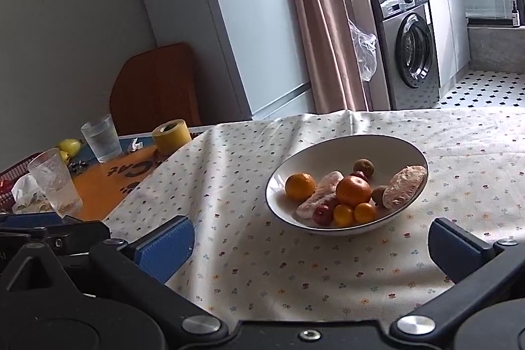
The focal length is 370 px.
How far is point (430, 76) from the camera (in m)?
2.221
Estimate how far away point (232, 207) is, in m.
0.518
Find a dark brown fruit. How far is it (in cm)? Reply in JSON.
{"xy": [362, 165], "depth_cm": 49.4}
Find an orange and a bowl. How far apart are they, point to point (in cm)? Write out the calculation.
Orange: at (300, 185), depth ≈ 47.1 cm
Bowl: at (390, 154), depth ≈ 50.0 cm
Offset in the image plane ≈ 13.0 cm
Depth offset = 50.0 − 47.1 = 2.9 cm
Total distance = √(offset in the image plane² + depth offset²) = √(13.0² + 2.9²) = 13.3 cm
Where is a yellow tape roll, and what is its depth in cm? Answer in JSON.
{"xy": [172, 134], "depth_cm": 73.9}
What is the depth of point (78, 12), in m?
1.227
